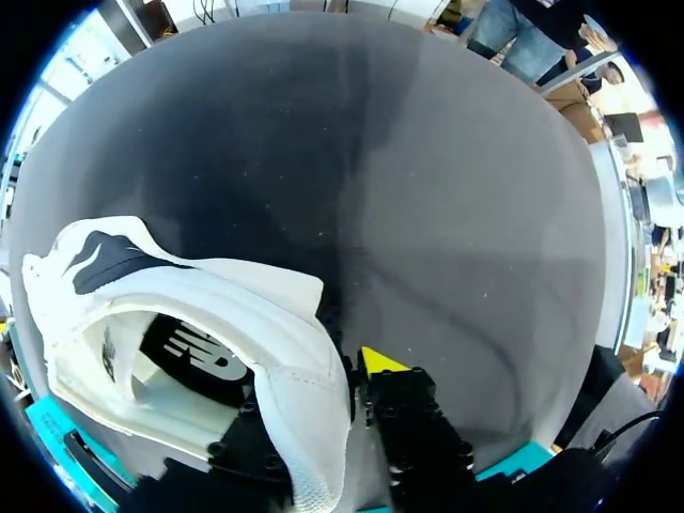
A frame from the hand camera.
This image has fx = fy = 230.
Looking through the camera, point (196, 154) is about 5.3 in away.
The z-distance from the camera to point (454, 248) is 6.5 in.
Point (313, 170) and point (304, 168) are 0.3 in apart.
